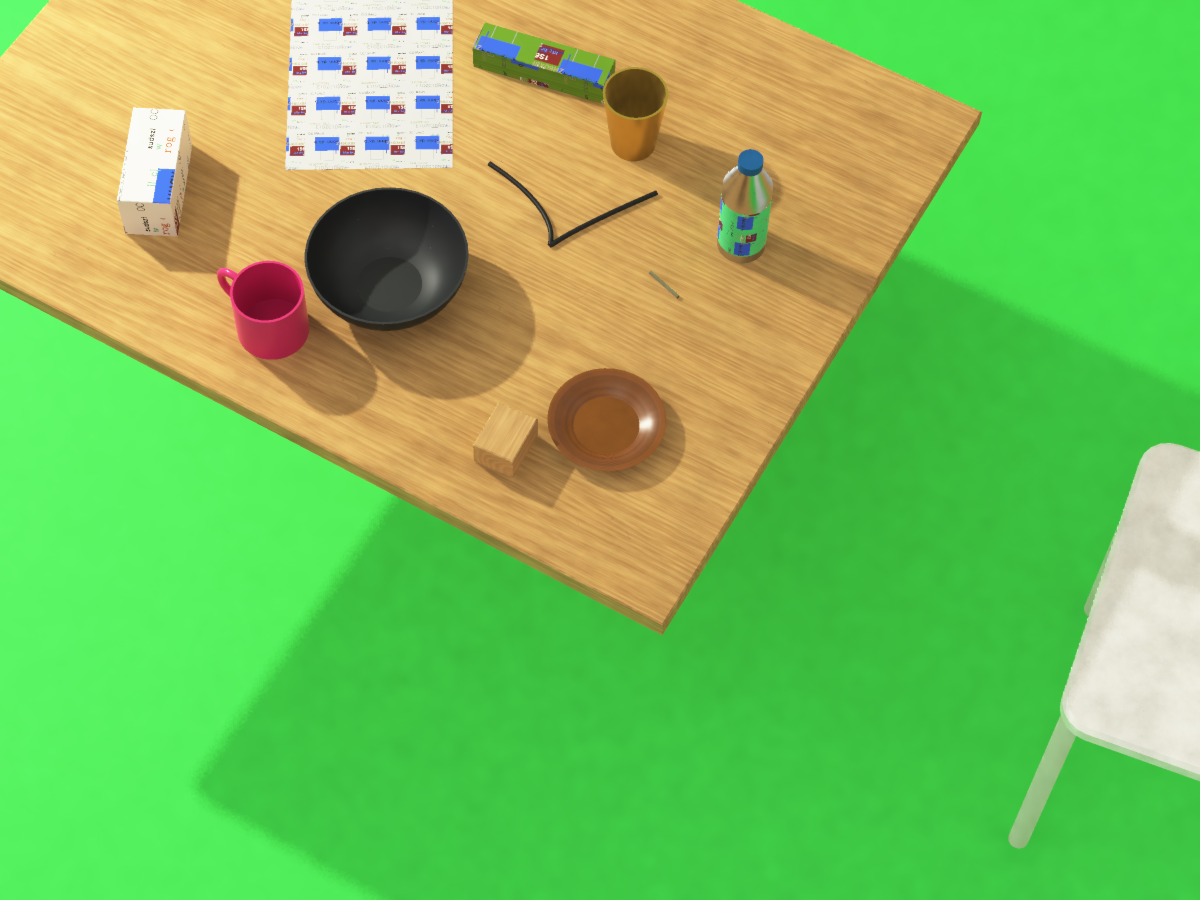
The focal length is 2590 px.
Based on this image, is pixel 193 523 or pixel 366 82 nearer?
pixel 366 82

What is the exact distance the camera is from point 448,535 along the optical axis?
3815 mm

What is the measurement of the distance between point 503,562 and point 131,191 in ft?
2.99

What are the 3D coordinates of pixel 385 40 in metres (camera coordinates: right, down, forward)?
(-0.278, -0.531, 3.356)

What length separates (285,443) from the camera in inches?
153.00

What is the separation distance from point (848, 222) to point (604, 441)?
1.447 ft

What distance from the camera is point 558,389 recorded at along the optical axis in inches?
121.39

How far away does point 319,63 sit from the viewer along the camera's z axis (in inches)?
131.35

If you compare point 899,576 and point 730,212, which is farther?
point 899,576

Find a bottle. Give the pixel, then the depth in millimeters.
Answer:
(745,209), 3096 millimeters

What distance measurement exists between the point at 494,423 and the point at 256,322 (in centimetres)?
30.5

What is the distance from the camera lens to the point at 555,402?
307.6 cm

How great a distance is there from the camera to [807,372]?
3122 millimetres

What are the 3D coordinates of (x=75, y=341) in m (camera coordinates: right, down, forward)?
(-0.803, -0.166, 3.967)

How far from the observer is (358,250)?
318.4cm

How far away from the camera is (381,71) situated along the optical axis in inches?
131.17

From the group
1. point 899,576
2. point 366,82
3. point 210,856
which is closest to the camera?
point 366,82

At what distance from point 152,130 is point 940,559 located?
1.34m
